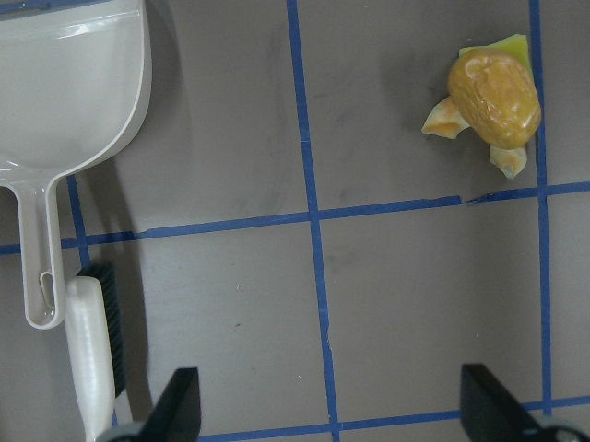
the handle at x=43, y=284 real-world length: 12.8 cm
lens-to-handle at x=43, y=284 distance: 36.8 cm
